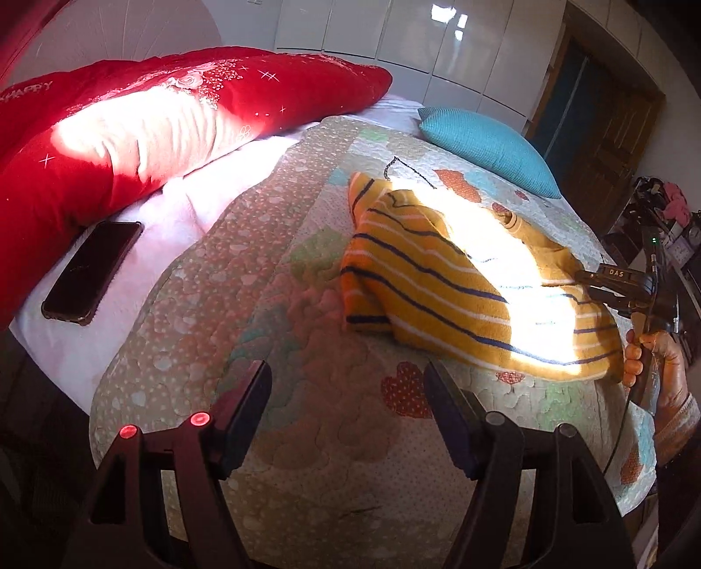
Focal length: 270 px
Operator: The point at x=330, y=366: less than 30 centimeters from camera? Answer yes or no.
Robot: yes
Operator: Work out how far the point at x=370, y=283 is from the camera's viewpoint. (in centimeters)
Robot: 20.6 centimeters
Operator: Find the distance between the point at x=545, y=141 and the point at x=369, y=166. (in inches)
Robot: 126.4 inches
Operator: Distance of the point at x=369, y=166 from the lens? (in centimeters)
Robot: 43.7 centimeters
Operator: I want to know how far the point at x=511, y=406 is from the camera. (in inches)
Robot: 7.5 inches
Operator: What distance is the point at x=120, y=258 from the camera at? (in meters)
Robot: 0.213 meters
